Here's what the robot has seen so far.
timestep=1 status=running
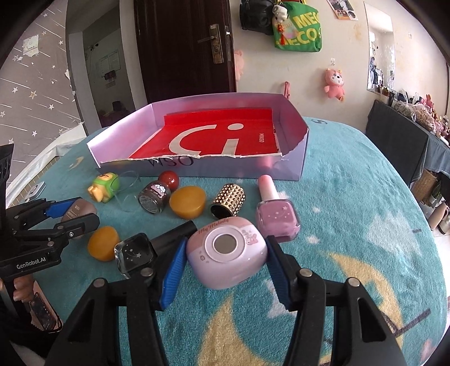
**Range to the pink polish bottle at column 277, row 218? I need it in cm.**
13

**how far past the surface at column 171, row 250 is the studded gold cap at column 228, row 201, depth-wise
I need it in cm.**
5

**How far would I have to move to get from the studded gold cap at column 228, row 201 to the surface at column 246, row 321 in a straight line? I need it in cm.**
10

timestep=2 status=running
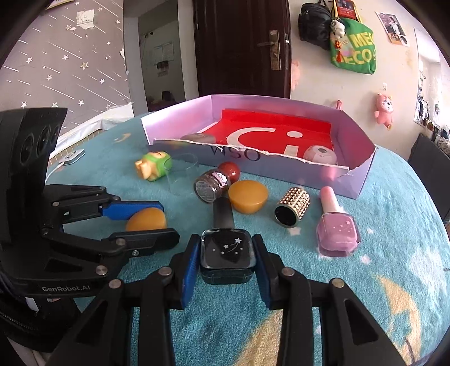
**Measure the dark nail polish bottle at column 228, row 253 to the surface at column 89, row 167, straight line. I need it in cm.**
34

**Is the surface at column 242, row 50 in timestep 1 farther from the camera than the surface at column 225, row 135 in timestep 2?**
Yes.

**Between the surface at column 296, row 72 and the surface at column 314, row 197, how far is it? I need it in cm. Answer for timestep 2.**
116

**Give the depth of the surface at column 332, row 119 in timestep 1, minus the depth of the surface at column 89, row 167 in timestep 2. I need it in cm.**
78

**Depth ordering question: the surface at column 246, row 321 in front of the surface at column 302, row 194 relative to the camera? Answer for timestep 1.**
Yes.

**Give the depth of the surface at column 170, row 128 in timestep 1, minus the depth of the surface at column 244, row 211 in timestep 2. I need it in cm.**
21

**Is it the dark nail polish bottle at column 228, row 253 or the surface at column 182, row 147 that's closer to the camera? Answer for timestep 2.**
dark nail polish bottle at column 228, row 253

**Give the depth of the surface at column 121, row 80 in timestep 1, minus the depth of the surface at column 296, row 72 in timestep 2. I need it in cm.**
192

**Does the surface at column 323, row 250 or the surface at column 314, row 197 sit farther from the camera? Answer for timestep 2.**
surface at column 314, row 197

